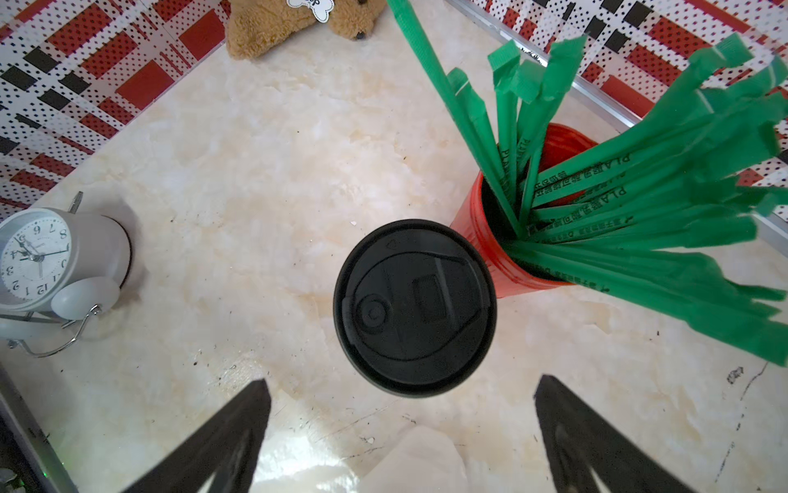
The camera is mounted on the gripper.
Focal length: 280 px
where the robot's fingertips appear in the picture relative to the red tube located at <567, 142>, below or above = below
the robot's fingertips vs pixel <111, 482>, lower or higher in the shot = higher
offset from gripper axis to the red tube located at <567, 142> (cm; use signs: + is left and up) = (-12, 6)
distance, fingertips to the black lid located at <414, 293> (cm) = 5
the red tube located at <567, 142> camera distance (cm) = 20
